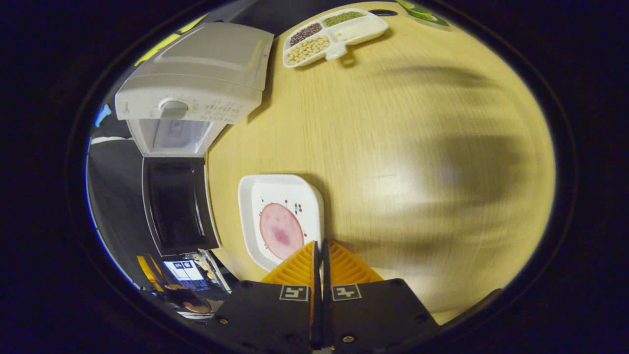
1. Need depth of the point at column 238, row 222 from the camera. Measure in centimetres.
Roughly 30.5 cm from the viewpoint.
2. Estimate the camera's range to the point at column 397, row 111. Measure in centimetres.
Maybe 10.8 cm.
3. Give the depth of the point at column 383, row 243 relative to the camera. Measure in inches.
It's 4.8 in away.
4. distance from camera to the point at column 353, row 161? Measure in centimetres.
Approximately 13.9 cm.
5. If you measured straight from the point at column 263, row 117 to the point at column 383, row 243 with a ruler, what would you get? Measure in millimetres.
It comes to 248 mm.
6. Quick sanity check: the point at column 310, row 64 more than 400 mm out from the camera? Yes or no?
no
